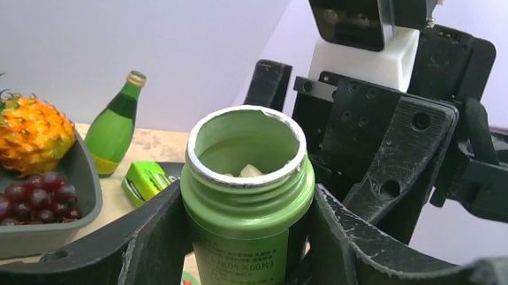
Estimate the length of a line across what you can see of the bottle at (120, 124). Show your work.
Physical size ≈ 5.9 cm
Edges: (99, 114), (134, 131)
Size in the image = √((134 - 99)² + (131 - 114)²) = 39 px
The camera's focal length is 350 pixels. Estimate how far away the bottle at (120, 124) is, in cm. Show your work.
Distance from the camera = focal length · physical size / size in the image = 350 · 5.9 / 39 = 52.9 cm
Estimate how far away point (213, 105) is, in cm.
93.3
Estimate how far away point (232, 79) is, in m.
0.924
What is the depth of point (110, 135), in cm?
54.7
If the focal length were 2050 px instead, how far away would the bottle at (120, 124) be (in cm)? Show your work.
Distance from the camera = focal length · physical size / size in the image = 2050 · 5.9 / 39 = 310.1 cm
